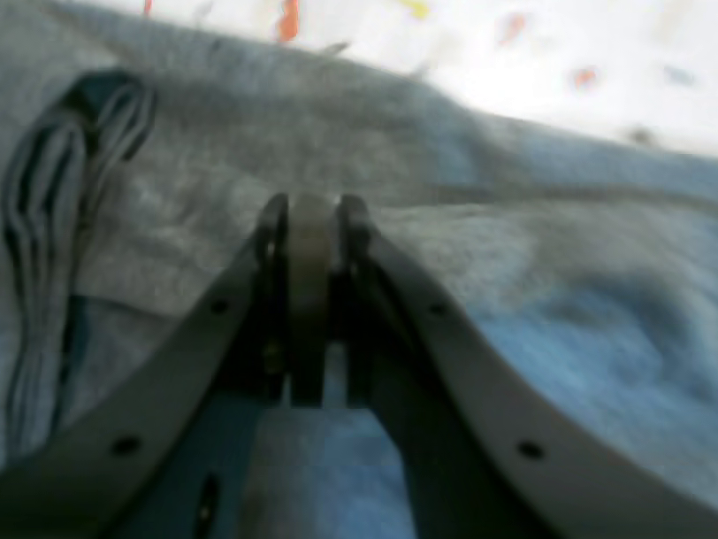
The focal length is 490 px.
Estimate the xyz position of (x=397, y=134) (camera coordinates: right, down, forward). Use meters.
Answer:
(0.011, -0.040, 0.147)

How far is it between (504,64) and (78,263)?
148 mm

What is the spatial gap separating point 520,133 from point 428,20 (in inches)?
1.84

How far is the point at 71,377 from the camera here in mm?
148

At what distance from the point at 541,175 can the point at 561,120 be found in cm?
2.0

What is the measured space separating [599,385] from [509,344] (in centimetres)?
2.9

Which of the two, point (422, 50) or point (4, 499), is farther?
point (422, 50)

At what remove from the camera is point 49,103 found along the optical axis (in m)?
0.14

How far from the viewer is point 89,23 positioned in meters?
0.16

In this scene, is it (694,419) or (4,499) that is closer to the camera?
(4,499)

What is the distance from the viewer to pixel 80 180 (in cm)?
14.4

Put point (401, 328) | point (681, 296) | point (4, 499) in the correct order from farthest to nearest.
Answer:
point (681, 296), point (401, 328), point (4, 499)

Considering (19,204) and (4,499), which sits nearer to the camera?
(4,499)

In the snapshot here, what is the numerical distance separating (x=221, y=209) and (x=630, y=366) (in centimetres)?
13.0

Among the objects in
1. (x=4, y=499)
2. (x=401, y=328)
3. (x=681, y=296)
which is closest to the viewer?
(x=4, y=499)

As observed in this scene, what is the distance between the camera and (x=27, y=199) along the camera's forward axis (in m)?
0.14

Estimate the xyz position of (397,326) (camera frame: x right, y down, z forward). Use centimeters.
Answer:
(0.6, 1.0, 8.4)

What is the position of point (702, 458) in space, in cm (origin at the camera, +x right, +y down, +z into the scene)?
(9.9, 5.5, 14.6)

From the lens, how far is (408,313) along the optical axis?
3.30 inches

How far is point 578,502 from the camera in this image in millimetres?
51

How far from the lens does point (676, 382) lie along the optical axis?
0.15m

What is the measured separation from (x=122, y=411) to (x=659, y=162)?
0.16 m

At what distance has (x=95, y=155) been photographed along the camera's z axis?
0.486 feet
